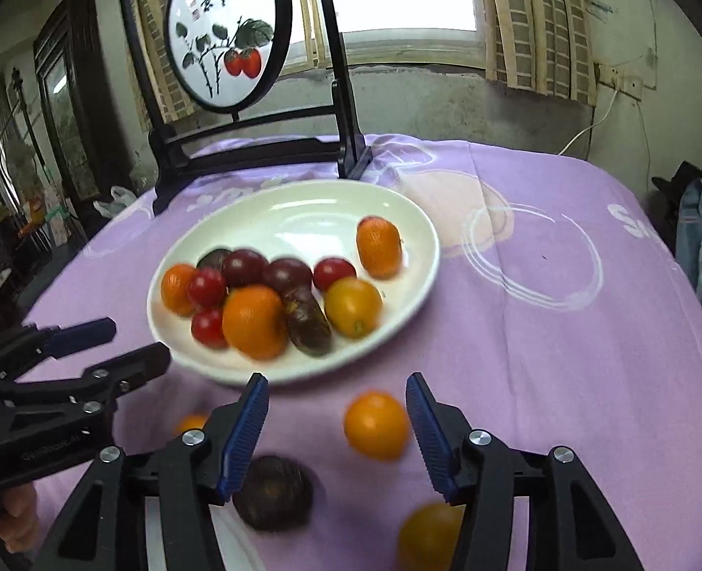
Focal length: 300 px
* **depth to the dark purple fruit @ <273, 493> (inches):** 4.7
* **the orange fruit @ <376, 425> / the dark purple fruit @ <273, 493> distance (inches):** 2.5
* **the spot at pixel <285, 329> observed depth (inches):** 7.3
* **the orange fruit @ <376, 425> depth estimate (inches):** 5.4
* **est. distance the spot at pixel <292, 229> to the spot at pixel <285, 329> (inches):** 6.0
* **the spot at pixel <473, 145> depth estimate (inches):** 16.3
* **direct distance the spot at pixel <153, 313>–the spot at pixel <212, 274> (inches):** 2.6
